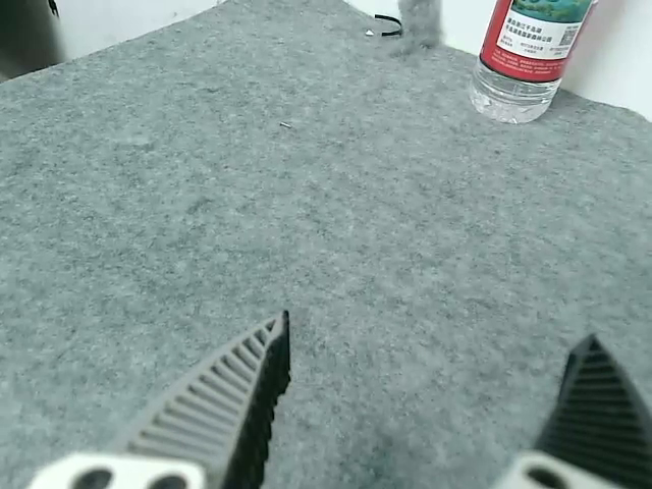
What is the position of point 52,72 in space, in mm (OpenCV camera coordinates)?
(-207, -131, 352)

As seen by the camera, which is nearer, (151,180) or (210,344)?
(210,344)

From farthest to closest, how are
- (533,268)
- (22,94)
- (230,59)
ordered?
1. (230,59)
2. (22,94)
3. (533,268)

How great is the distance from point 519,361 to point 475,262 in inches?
2.35

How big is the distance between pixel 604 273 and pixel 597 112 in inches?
6.90

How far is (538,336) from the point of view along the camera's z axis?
22.5 cm

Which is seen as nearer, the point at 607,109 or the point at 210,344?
the point at 210,344

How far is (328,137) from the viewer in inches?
12.73

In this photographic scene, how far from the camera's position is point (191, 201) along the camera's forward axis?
10.67 inches

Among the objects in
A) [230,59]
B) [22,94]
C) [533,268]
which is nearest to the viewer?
[533,268]

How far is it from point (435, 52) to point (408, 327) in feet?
0.97

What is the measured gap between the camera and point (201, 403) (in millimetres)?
90

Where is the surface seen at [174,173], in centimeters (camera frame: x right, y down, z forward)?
(-9.3, -4.4, 28.6)

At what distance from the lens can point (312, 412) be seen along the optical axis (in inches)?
7.59

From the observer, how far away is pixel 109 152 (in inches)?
11.63

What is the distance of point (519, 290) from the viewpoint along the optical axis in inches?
9.54

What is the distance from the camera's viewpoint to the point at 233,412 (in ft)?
0.29

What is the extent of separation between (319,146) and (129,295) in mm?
158

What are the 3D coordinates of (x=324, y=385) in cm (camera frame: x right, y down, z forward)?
(0.0, 6.1, 20.1)

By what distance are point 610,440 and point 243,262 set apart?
187mm

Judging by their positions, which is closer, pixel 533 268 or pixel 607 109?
pixel 533 268

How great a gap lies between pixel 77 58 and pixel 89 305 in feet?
0.81

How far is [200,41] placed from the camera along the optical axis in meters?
0.40
